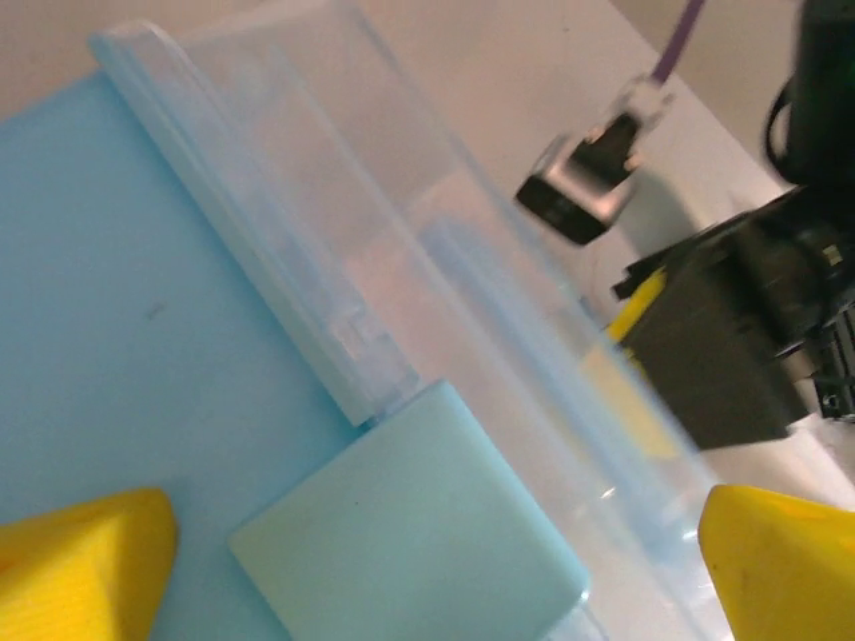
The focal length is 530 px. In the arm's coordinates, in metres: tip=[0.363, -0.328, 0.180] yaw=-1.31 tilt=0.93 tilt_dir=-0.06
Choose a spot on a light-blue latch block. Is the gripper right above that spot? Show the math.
Light-blue latch block: at (401, 534)
Where the gripper would land: (416, 518)
Gap right in the image ~ -0.002 m
Gap up in the image ~ -0.004 m
Image right, in the arm's axes = (cos(yaw), sin(yaw)) = (cos(-1.31), sin(-1.31)) = (0.258, -0.966)
Image up, in the arm's axes = (-sin(yaw), cos(yaw)) = (0.966, 0.258)
Move = gap right * image right + gap up * image up = -0.002 * (0.258, -0.966) + (-0.004) * (0.966, 0.258) = (-0.004, 0.001) m
Goal = tip + move = (0.363, -0.328) + (-0.004, 0.001) = (0.359, -0.327) m
Length of the move = sqrt((-0.004)**2 + 0.001**2) = 0.004 m
Lined up (within 0.02 m)? 0.004 < 0.02, so yes
